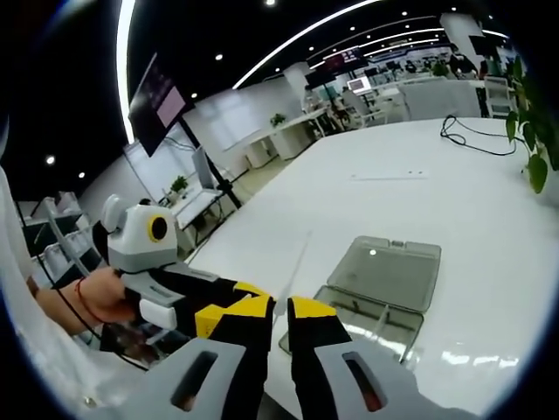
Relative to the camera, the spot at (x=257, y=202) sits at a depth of 0.80 m.
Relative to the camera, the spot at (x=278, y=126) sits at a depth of 4.08 m.
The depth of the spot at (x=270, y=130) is 4.19 m.
